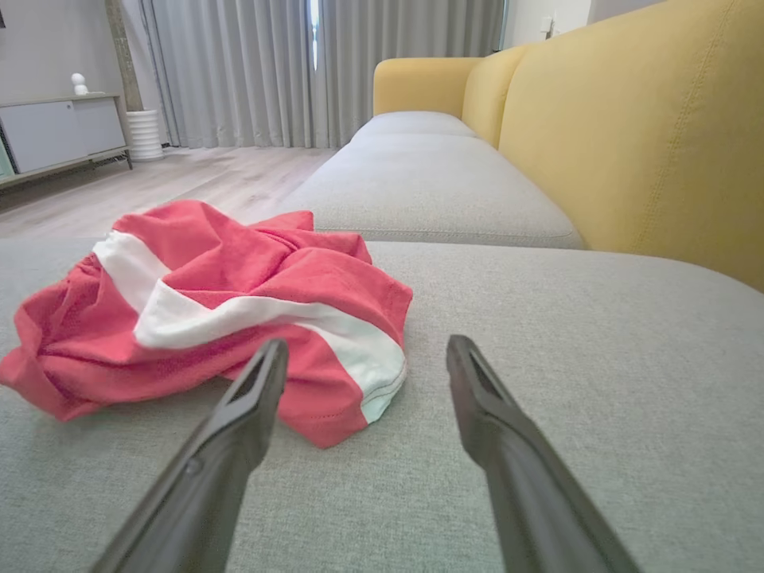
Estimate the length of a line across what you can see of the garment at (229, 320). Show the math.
Real size ≈ 21.5 cm
Edge pixels: (27, 299), (402, 338)
Apparent size = sqrt((402 - 27)^2 + (338 - 299)^2) = 377 px
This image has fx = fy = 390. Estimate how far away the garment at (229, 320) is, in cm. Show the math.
Depth = focal length * real size / apparent size = 390 * 21.5 / 377 = 22.2 cm
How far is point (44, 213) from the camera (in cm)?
192.1
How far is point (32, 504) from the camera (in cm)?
18.5
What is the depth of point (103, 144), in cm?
251.4
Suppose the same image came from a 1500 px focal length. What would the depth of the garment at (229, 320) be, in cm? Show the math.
Depth = focal length * real size / apparent size = 1500 * 21.5 / 377 = 85.5 cm
